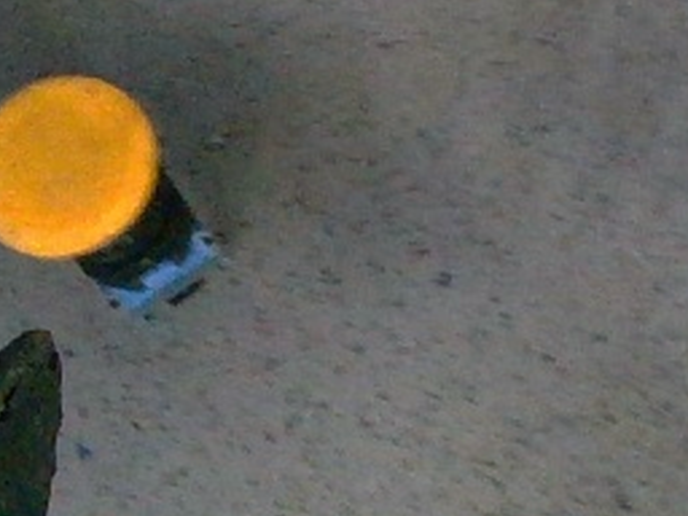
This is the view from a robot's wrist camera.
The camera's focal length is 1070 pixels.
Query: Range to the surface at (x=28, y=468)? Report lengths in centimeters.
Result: 9.5 cm.
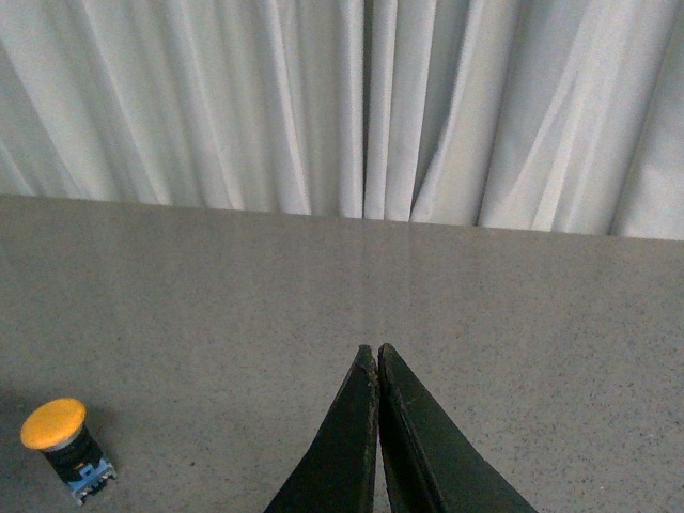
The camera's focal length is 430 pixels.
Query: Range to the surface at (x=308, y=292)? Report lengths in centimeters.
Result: 51.6 cm.
